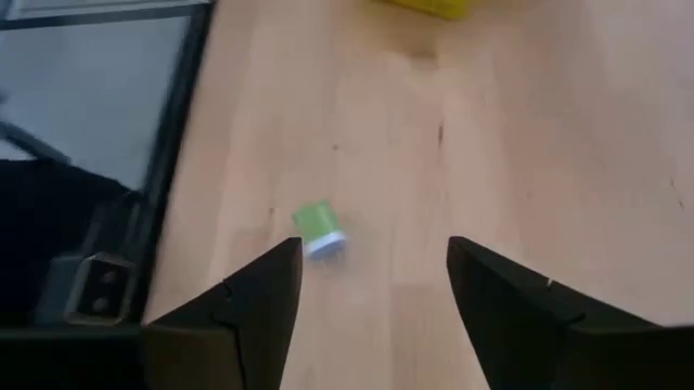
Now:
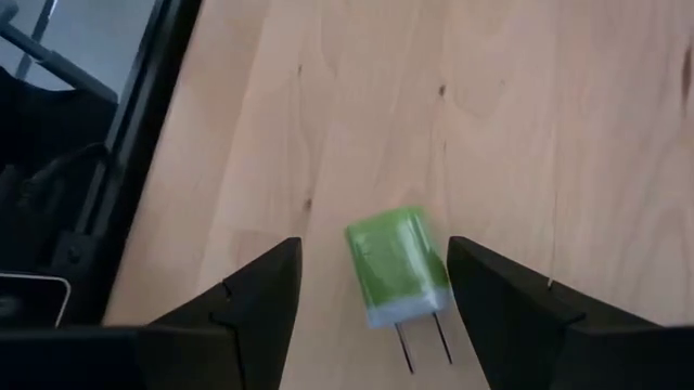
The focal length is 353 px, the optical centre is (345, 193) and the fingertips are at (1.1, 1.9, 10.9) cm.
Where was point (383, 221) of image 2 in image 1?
[310, 207]
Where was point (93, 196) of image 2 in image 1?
[135, 223]
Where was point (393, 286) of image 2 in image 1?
[315, 232]
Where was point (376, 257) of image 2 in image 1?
[308, 222]
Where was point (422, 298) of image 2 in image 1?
[328, 236]
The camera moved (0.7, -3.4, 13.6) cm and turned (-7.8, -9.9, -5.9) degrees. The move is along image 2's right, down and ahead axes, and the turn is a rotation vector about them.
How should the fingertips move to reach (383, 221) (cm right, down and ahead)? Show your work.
Match in image 1: (310, 207)
Lens distortion: small
With the camera's turn undone = (310, 207) rotated by (7.8, 9.9, 5.9) degrees = (372, 158)
Disparity in y = 158 − 221 = -63 px
Pixels from centre = 158 − 193 = -35 px
Depth = (focal length × move down − pixels from centre × move ahead) ÷ disparity = (353 × (-3.4) − (-35) × 13.6) ÷ (-63) = (-1200.2 − (-476)) ÷ (-63) = -724.2 ÷ (-63) = 11.5 cm
Right of the camera = (x − centre x) × depth ÷ focal length = (383 − 345) × 11.5 ÷ 353 = 1.2 cm
Down from the camera = (y − centre y) × depth ÷ focal length = (221 − 193) × 11.5 ÷ 353 = 0.9 cm
From the fingertips = (right, down, depth) − fingertips = (1.2, 0.9, 11.5) − (1.1, 1.9, 10.9) = (0.1, -1.0, 0.6) cm
If I closed now, would that point be between the fingertips? maybe
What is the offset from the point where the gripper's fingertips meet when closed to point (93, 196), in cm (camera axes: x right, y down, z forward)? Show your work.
Match in image 1: (135, 223)
Lens distortion: small
With the camera's turn undone = (135, 223) rotated by (7.8, 9.9, 5.9) degrees = (211, 157)
Disparity in x = 211 − 93 = 118 px
Pixels from centre = 211 − 345 = -134 px
Depth = (focal length × move right − pixels from centre × move ahead) ÷ disparity = (353 × 0.7 − (-134) × 13.6) ÷ 118 = (247.1 − (-1822.4)) ÷ 118 = 2069.5 ÷ 118 = 17.5 cm
Right of the camera ≈ -12.7 cm
Down from the camera ≈ 0.2 cm
From the fingertips = (right, down, depth) − fingertips = (-12.7, 0.2, 17.5) − (1.1, 1.9, 10.9) = (-13.8, -1.7, 6.6) cm
If I closed now, would that point be between the fingertips? no
